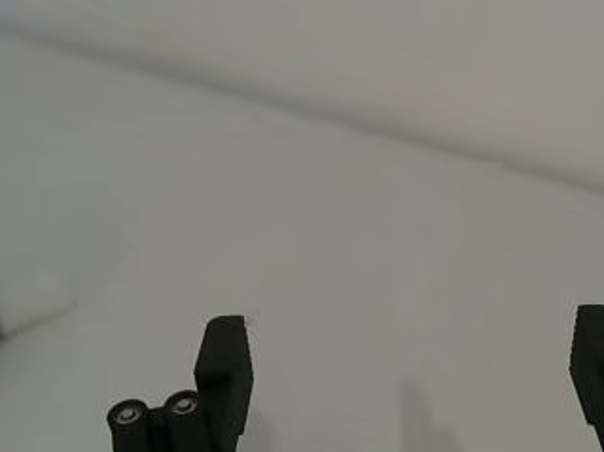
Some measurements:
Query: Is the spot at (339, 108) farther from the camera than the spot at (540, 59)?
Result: Yes
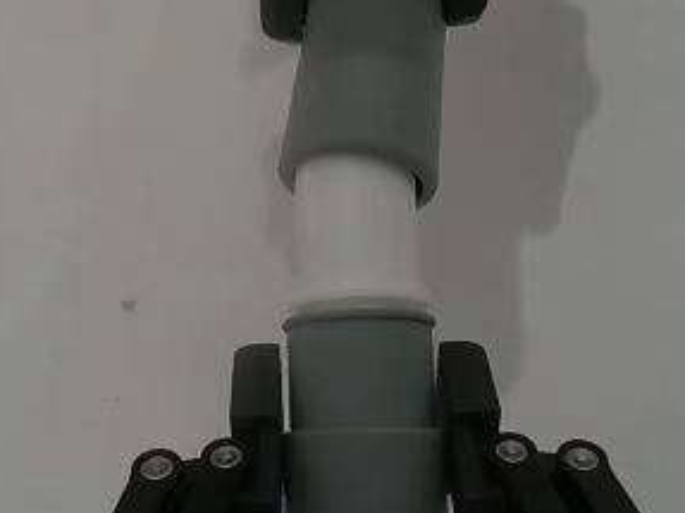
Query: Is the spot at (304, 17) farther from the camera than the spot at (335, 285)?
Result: Yes
